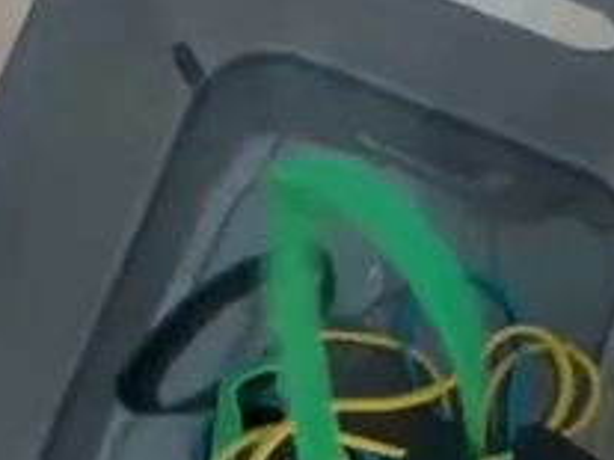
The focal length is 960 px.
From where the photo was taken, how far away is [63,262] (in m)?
0.218

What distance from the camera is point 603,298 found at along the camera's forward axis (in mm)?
234

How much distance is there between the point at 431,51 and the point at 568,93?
0.107 ft

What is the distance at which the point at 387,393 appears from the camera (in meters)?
0.226

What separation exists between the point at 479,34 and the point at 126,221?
3.80 inches

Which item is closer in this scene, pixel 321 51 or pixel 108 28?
pixel 108 28

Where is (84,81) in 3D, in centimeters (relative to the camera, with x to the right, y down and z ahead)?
(-4.4, -2.9, 19.9)

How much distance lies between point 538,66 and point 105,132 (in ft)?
0.312

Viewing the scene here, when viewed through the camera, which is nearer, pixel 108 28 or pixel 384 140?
pixel 108 28

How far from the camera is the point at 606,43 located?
0.639 feet

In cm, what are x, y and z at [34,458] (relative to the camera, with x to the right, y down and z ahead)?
(-6.6, 5.6, 23.4)

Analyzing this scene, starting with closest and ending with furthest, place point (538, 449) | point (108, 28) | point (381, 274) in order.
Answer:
point (538, 449) → point (108, 28) → point (381, 274)

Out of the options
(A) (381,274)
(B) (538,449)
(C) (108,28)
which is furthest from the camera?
(A) (381,274)

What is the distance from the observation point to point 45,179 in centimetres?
19.8

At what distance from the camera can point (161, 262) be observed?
24.2 cm

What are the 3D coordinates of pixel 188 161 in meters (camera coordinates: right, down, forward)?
(-0.029, -0.017, 0.246)

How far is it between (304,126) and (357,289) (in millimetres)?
44

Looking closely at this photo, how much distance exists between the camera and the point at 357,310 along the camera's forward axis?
9.22 inches

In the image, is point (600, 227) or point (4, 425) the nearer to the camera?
point (4, 425)

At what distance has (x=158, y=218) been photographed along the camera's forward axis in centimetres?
24.4

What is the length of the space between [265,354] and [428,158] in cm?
6.3

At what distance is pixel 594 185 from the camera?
0.237m

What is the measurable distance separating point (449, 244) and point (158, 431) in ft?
0.278
